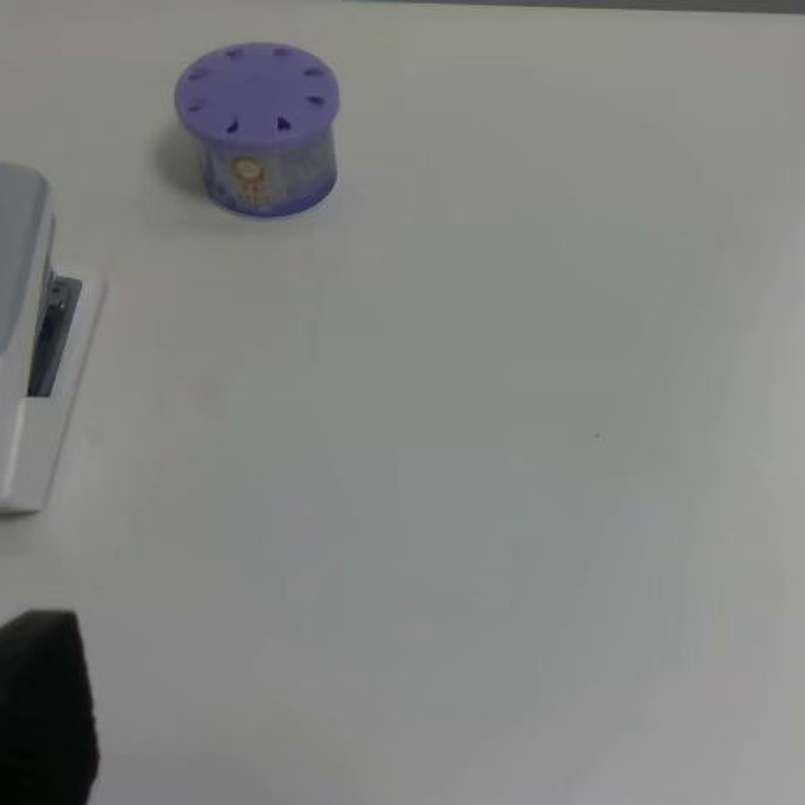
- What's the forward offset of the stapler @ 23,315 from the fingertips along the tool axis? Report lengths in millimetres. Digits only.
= 284
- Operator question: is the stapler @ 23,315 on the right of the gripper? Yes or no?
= No.
